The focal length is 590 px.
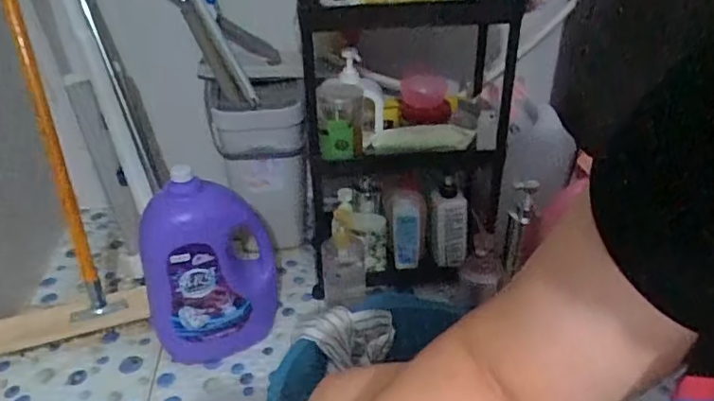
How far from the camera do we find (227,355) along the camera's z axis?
3.453ft

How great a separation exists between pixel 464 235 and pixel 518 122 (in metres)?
0.25

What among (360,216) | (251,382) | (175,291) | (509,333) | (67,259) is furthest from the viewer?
(67,259)

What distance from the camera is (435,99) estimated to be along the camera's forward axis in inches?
51.53

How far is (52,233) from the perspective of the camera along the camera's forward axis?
1.21 meters

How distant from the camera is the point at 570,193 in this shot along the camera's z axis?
1025mm

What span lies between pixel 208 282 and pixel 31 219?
481 millimetres

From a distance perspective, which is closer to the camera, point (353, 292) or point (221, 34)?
point (353, 292)

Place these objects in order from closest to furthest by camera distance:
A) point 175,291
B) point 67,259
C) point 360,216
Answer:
1. point 175,291
2. point 360,216
3. point 67,259

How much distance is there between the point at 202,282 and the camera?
0.95m

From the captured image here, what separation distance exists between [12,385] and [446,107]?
101.3cm

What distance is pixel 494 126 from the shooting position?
1046mm

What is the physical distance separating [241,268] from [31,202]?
1.584ft

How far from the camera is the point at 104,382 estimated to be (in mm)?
1027

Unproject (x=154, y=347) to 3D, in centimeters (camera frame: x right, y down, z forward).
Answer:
(-37.3, 27.2, 108.4)

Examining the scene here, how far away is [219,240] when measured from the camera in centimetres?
95.4

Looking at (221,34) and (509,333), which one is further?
(221,34)

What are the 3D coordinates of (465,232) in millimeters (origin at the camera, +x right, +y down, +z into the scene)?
(219, 64, 1186)

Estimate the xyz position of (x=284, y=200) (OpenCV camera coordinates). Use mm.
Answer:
(-158, -1, 1281)

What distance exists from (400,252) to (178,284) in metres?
0.43

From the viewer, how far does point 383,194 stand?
1136 mm

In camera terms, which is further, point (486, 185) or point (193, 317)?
point (486, 185)
